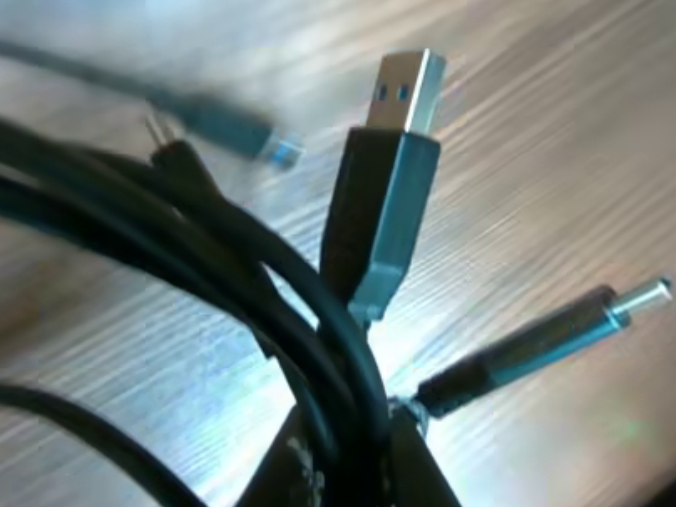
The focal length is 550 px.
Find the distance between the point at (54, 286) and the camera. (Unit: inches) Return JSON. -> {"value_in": 7.4}
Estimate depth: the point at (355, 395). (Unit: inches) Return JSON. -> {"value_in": 3.3}
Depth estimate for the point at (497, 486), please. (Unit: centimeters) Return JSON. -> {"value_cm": 29.2}
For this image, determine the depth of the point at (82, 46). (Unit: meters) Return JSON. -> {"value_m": 0.168}
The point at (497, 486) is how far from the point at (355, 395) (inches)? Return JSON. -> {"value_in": 9.7}
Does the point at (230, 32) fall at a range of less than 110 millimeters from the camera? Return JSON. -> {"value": false}
